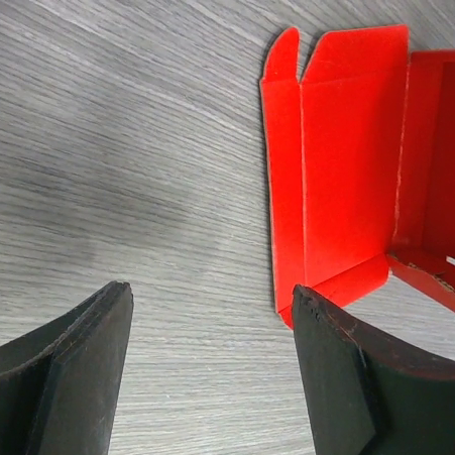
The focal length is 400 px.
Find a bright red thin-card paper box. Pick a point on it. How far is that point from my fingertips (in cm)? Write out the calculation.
Where the fingertips would meet: at (210, 292), depth ≈ 14.9 cm
Bright red thin-card paper box: at (402, 151), depth ≈ 24.1 cm
Ahead = object depth − fingertip depth = 24.1 − 14.9 = 9.2 cm
Right of the fingertips ≈ 11.5 cm
Down from the fingertips ≈ -7.5 cm
Distance = √(ahead² + right² + down²) = √(9.2² + 11.5² + (-7.5)²) = 16.5 cm
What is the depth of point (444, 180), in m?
0.243
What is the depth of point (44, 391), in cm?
7.4
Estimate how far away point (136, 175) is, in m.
0.161
